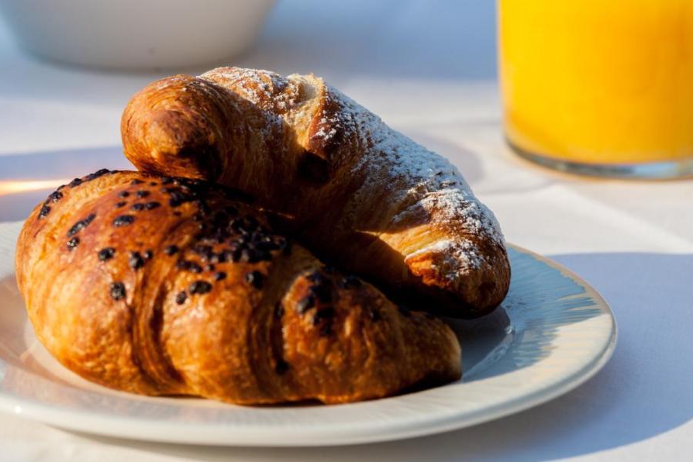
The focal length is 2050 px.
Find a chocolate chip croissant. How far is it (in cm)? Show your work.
Location: (209, 301)
Endpoints: (18, 245), (459, 373)
Size in the image = sqrt((459 - 18)^2 + (373 - 245)^2) = 459 px
Physical size ≈ 11.7 cm
Distance from the camera = focal length * physical size / size in the image = 2050 * 11.7 / 459 = 52.3 cm
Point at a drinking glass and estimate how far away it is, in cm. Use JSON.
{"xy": [622, 12], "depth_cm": 71.7}
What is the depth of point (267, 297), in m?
0.525
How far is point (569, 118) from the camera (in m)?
0.732
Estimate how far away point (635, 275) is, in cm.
64.2
